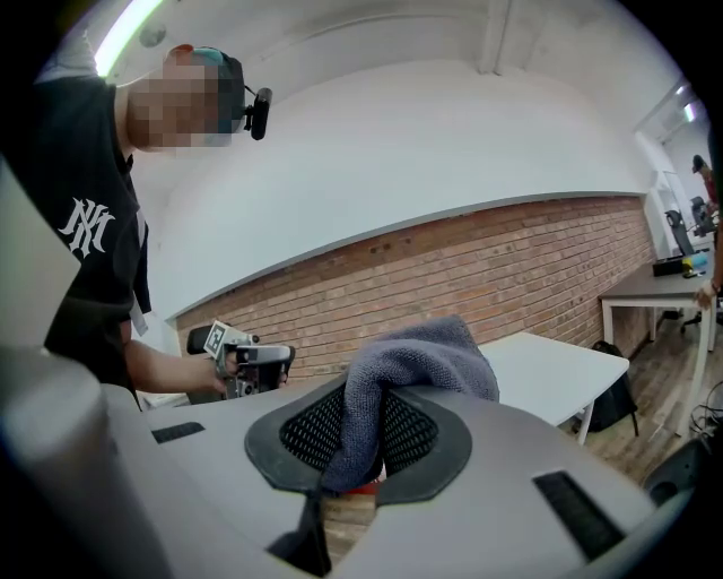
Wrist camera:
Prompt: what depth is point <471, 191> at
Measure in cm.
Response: 68.0 centimetres, roughly.

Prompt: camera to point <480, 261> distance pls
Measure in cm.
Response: About 78.2 centimetres from the camera.

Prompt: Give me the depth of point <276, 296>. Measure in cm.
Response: Maybe 102.9 centimetres.

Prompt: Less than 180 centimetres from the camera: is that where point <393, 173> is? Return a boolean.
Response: True

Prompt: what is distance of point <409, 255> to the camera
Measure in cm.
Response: About 86.6 centimetres.

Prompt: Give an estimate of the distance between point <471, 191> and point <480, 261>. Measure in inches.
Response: 14.2 inches or so.

